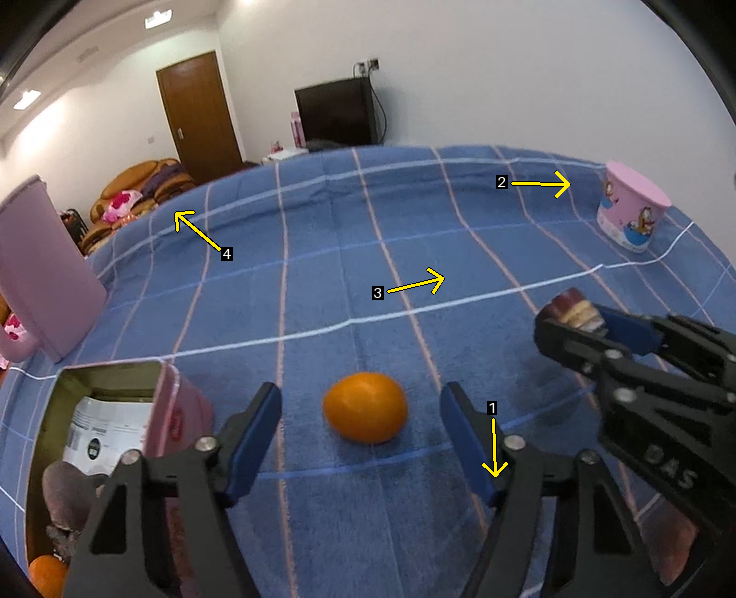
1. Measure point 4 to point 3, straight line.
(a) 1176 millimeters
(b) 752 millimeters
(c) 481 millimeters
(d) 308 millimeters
d
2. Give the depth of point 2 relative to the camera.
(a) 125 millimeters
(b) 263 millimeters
b
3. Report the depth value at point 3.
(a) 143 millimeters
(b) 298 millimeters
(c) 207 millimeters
c
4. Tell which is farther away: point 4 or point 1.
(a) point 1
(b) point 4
b
